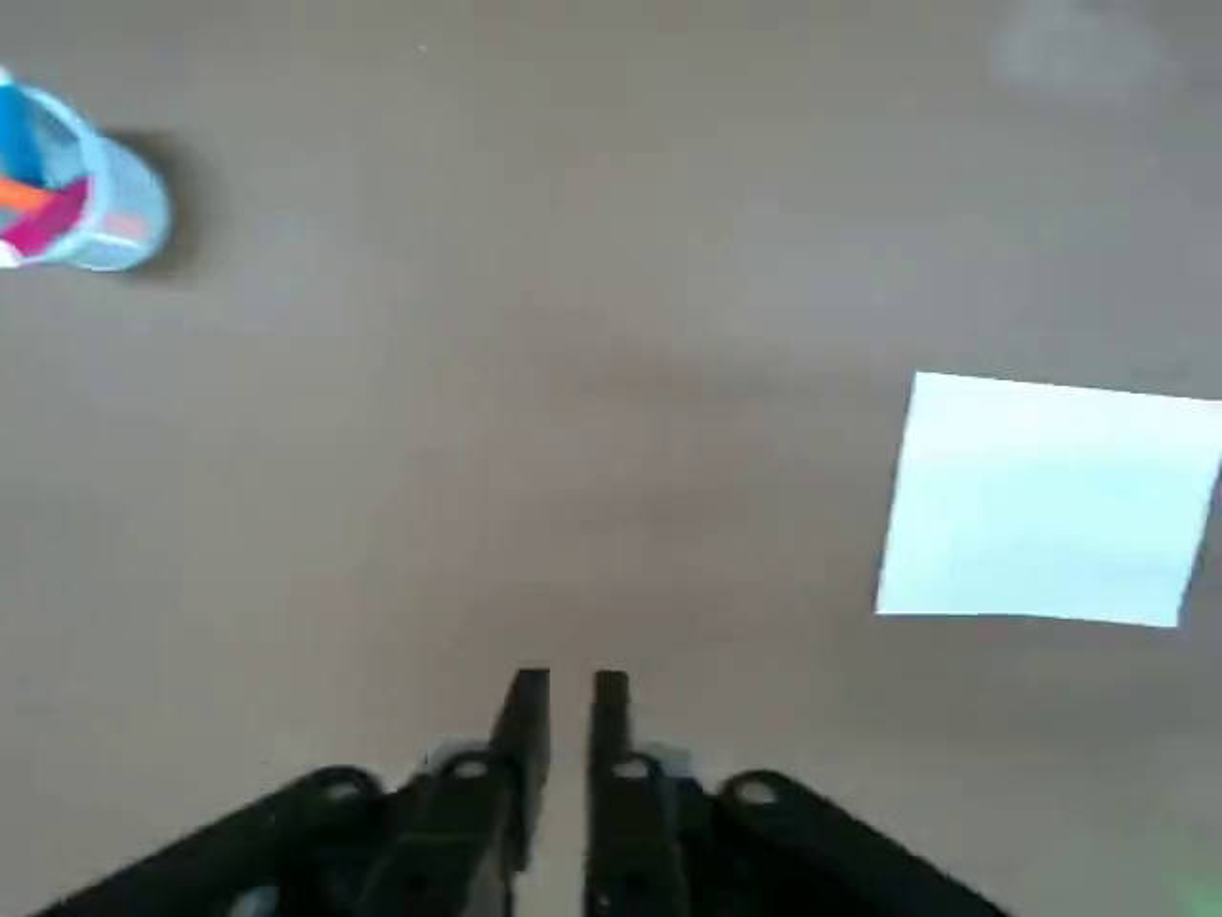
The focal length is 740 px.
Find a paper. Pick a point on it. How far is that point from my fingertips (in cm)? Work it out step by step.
Where the fingertips would meet: at (575, 709), depth: about 15.6 cm
Paper: at (1054, 501), depth: about 64.6 cm
Ahead = object depth - fingertip depth = 64.6 - 15.6 = 49.0 cm
Right of the fingertips: about 39.5 cm
Down from the fingertips: about -2.2 cm
Total distance = sqrt(ahead^2 + right^2 + down^2) = sqrt(49.0^2 + 39.5^2 + (-2.2)^2) = 63.0 cm
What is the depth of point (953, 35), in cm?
55.7
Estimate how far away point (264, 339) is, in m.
0.50
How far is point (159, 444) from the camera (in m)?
0.50
